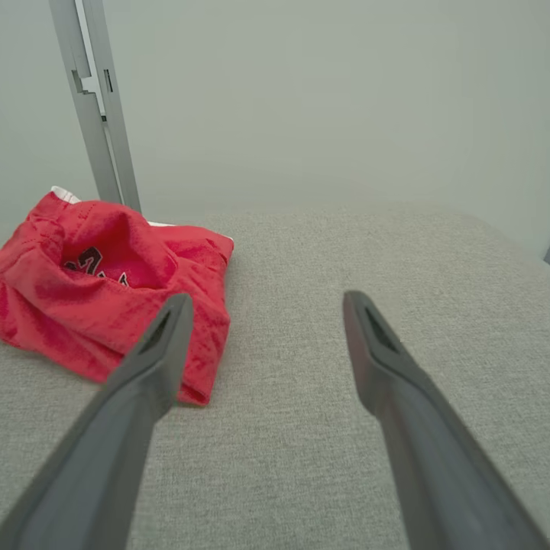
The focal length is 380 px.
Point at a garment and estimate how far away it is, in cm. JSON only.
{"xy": [92, 266], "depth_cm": 23.3}
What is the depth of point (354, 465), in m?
0.191
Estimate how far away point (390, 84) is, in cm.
66.3
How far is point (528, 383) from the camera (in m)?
0.234
